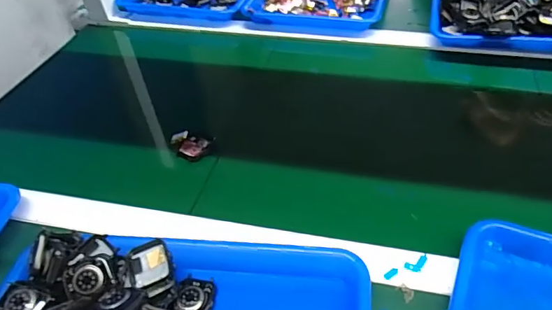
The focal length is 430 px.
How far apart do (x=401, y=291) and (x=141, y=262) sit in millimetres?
241

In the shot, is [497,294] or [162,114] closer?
[497,294]

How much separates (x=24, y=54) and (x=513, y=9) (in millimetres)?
1409

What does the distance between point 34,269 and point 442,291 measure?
36.5 centimetres

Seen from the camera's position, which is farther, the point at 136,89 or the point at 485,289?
the point at 136,89

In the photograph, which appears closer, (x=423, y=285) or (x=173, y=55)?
(x=423, y=285)

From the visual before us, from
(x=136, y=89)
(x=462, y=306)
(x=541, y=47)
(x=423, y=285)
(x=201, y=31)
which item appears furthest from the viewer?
(x=136, y=89)

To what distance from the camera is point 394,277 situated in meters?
0.404

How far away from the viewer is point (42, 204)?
0.534 meters

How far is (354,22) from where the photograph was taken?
2.436ft

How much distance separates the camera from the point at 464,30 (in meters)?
0.646

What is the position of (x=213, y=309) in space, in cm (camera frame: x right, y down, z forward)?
(-5.6, 14.2, 40.1)

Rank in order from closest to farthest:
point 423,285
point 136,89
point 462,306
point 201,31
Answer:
1. point 462,306
2. point 423,285
3. point 201,31
4. point 136,89

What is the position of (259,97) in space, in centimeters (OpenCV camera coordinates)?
(-3.1, -11.9, 91.4)

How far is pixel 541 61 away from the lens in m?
0.636

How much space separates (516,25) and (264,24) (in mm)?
407

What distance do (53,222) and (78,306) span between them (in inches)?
7.57

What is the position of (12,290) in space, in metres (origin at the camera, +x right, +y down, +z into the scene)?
(-0.234, 0.121, 0.407)

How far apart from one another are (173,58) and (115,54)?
110 mm

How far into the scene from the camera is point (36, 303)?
388mm

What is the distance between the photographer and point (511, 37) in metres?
0.622

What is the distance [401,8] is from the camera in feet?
2.699

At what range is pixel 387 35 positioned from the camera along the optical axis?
70.5 cm
